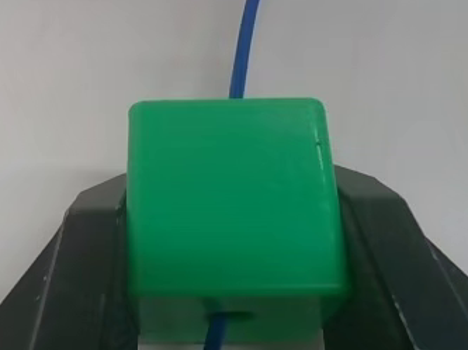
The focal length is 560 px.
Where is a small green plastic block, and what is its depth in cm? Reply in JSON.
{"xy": [235, 234], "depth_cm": 7.1}
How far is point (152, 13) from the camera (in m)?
0.122
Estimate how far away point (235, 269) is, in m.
0.069
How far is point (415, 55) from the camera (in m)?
0.114
